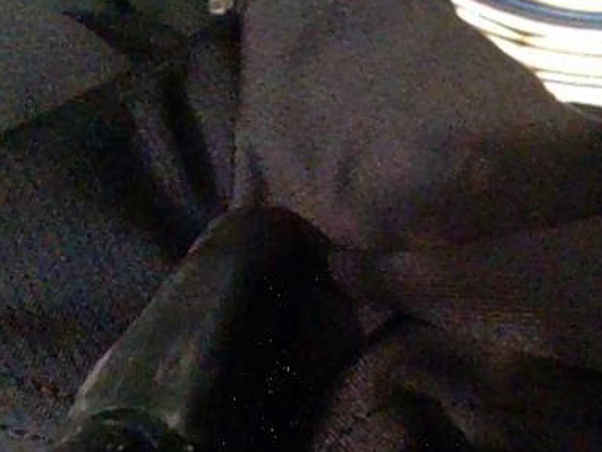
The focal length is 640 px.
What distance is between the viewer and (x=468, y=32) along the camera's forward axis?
10.9 centimetres

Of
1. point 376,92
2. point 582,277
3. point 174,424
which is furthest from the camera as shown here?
point 376,92

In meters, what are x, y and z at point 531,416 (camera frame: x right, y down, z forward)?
(0.030, 0.024, 0.079)

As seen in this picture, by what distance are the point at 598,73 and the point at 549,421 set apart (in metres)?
0.45

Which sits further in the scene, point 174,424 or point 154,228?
point 154,228

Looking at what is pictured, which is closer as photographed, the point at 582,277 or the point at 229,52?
the point at 582,277

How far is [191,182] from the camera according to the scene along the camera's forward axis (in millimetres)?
102

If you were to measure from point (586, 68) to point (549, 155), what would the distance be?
1.389ft

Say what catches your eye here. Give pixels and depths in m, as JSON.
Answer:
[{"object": "dark garment", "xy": [447, 114], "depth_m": 0.102}]

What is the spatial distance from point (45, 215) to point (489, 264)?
0.06m

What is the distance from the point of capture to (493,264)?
8.3 centimetres

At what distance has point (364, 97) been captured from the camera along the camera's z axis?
4.11 inches

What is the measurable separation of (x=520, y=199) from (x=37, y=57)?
8.0 centimetres

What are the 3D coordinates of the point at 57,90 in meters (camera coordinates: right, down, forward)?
(-0.039, -0.022, 0.106)

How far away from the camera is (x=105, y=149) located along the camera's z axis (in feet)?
0.31

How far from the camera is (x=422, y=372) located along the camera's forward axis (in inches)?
3.30

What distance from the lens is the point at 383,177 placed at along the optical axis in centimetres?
10.1

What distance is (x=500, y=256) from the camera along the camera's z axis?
3.29 inches
